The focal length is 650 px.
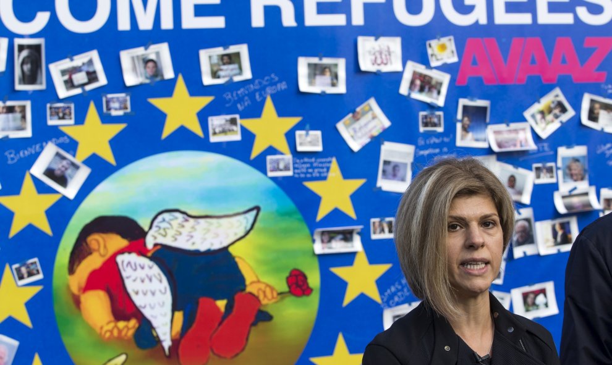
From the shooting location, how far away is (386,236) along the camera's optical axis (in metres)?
2.43

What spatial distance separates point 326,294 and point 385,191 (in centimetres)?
44

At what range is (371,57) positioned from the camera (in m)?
2.44

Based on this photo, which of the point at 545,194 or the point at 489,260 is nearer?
the point at 489,260

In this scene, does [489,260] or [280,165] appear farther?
[280,165]

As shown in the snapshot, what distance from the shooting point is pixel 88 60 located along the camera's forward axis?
233 centimetres

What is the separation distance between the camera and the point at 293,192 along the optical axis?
2385mm

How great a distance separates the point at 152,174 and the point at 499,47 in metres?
1.41

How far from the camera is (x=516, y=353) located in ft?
4.84

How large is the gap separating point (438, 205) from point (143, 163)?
4.10 ft

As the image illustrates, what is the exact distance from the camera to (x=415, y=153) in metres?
2.46

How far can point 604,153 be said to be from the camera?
2568 millimetres

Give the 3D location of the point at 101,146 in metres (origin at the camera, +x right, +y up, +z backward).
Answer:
(-0.73, 0.13, -2.33)

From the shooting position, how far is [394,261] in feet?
8.00

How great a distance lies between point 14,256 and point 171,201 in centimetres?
57

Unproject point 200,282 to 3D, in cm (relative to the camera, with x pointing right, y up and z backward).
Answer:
(-38, -36, -232)

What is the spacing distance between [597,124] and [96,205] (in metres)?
1.94

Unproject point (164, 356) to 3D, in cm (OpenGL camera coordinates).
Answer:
(-50, -61, -229)

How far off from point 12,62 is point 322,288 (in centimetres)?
137

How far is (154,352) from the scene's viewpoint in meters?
2.29
